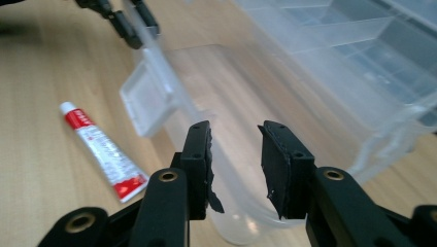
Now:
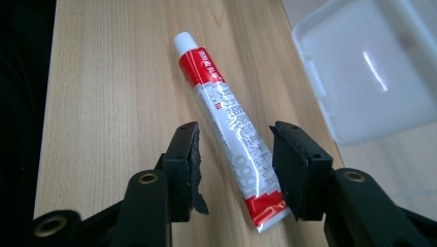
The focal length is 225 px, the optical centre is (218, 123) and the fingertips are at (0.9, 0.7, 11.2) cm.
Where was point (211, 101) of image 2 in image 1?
[85, 137]
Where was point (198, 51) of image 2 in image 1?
[76, 111]
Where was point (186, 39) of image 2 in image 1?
[67, 105]
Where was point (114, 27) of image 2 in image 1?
[17, 107]
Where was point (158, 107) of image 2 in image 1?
[53, 149]
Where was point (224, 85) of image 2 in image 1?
[94, 127]
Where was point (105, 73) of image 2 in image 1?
[10, 137]
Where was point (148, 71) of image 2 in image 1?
[44, 129]
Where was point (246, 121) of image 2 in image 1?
[110, 143]
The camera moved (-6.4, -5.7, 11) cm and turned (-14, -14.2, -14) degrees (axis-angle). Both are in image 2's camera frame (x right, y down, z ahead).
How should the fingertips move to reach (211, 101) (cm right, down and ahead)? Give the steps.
Same point in image 1: (85, 137)
Lens distortion: small
With the camera's turn undone = (85, 137) rotated by (14, 14.2, 14) degrees = (156, 59)
Parallax in x = 156 - 211 = -55 px
Pixels from centre = 156 - 218 = -62 px
Depth = (focal length × move right - pixels from centre × move ahead) / parallax = (225 × (-6.4) - (-62) × 11) / (-55) = (-1440 - (-682)) / (-55) = -758 / (-55) = 13.8 cm
Right of the camera = (x - centre x) × depth / focal length = (211 - 218) × 13.8 / 225 = -0.4 cm
Down from the camera = (y - centre y) × depth / focal length = (101 - 123) × 13.8 / 225 = -1.3 cm
Offset = (right, down, depth) - fingertips = (-0.4, -1.3, 13.8) - (0.9, 0.7, 11.2) = (-1.3, -2.0, 2.6) cm
Between the fingers? no
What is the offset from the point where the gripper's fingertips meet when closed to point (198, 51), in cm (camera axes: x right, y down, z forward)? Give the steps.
Same point in image 1: (76, 111)
Lens distortion: small
With the camera's turn undone = (76, 111) rotated by (14, 14.2, 14) degrees = (152, 33)
Parallax in x = 152 - 198 = -46 px
Pixels from centre = 152 - 218 = -66 px
Depth = (focal length × move right - pixels from centre × move ahead) / parallax = (225 × (-6.4) - (-66) × 11) / (-46) = (-1440 - (-726)) / (-46) = -714 / (-46) = 15.5 cm
Right of the camera = (x - centre x) × depth / focal length = (198 - 218) × 15.5 / 225 = -1.4 cm
Down from the camera = (y - centre y) × depth / focal length = (51 - 123) × 15.5 / 225 = -5.0 cm
Offset = (right, down, depth) - fingertips = (-1.4, -5.0, 15.5) - (0.9, 0.7, 11.2) = (-2.3, -5.7, 4.3) cm
Between the fingers? no
